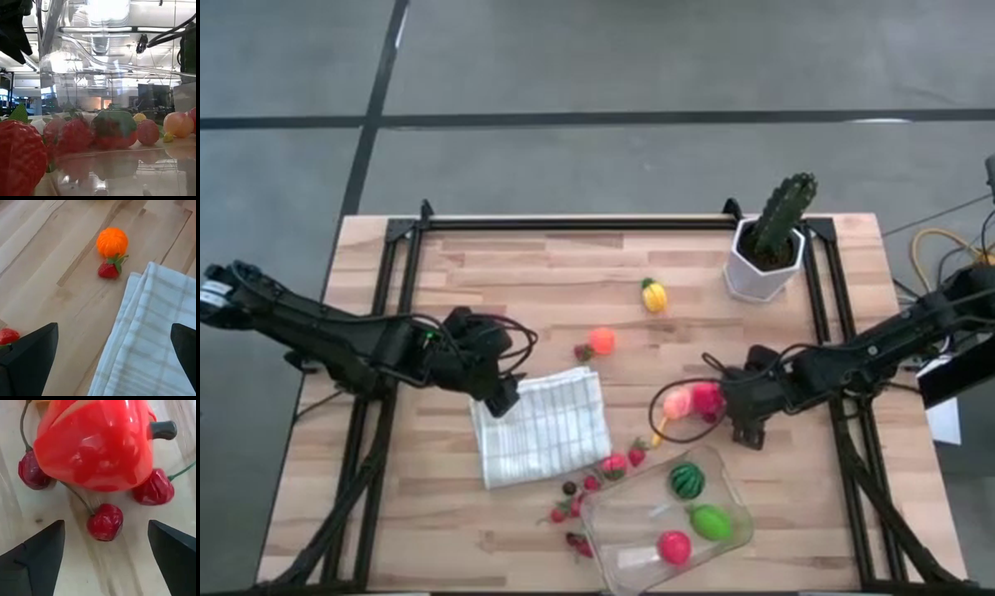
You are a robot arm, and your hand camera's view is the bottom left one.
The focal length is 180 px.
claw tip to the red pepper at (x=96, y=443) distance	5.7cm
